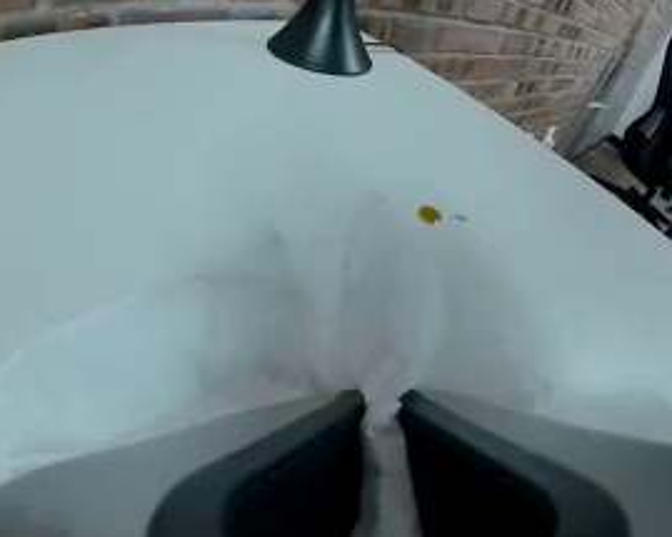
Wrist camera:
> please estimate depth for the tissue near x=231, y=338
5 in
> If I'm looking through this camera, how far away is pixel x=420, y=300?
6 in
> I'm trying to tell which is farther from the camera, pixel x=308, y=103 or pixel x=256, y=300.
pixel x=308, y=103
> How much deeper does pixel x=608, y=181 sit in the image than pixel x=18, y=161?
72 in
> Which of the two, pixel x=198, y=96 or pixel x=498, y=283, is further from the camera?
pixel x=198, y=96
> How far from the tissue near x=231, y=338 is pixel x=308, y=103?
7 in
